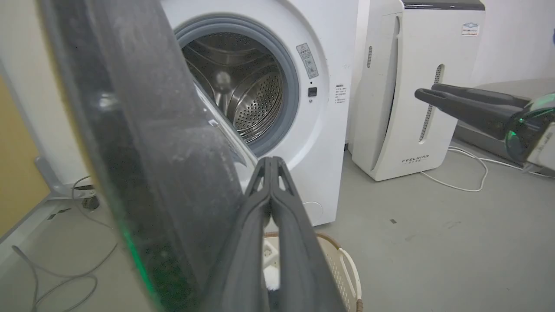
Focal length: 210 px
<question>Tell me if the spot at x=484, y=200 is farther away than the spot at x=501, y=269.
a: Yes
b: No</question>
<answer>a</answer>
<question>Quick sanity check: the spot at x=377, y=84 more than 40 cm out from the camera?
a: Yes
b: No</question>
<answer>a</answer>
<question>Identify the one closer to the camera: the spot at x=424, y=53 or the spot at x=382, y=267.
a: the spot at x=424, y=53
b: the spot at x=382, y=267</question>
<answer>b</answer>
<question>For this image, determine the depth of the spot at x=421, y=57.
a: 692 cm
b: 323 cm
c: 71 cm
d: 151 cm</question>
<answer>c</answer>
<question>how far away is the spot at x=51, y=137 from the camera in this shot
a: 28 cm
b: 87 cm
c: 49 cm</question>
<answer>b</answer>
<question>how far is it the spot at x=51, y=137 to the spot at x=377, y=84
a: 139 cm
b: 53 cm
c: 86 cm
d: 226 cm</question>
<answer>a</answer>
